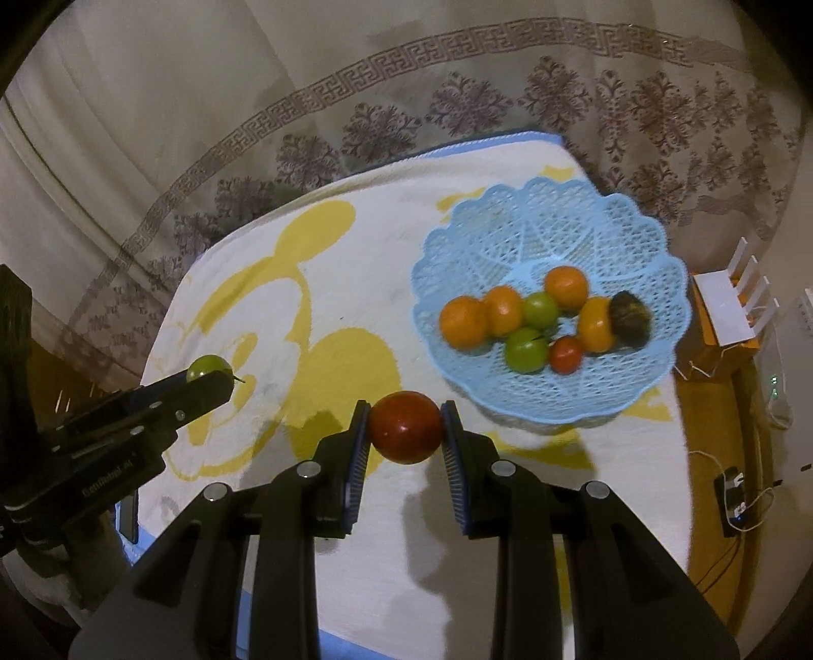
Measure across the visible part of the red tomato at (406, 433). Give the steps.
Actual size ~ 2.7 cm
Opposite edges: (399, 391), (412, 464)
Size in pixels = sqrt((412 - 399)**2 + (464 - 391)**2) = 74 px
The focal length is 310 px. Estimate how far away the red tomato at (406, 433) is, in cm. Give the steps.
Depth = focal length * actual size / size in pixels = 310 * 2.7 / 74 = 11.3 cm
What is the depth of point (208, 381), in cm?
13.8
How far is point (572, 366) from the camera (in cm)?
19.9
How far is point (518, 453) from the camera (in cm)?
19.9
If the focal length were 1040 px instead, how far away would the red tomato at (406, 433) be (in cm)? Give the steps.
Depth = focal length * actual size / size in pixels = 1040 * 2.7 / 74 = 37.9 cm
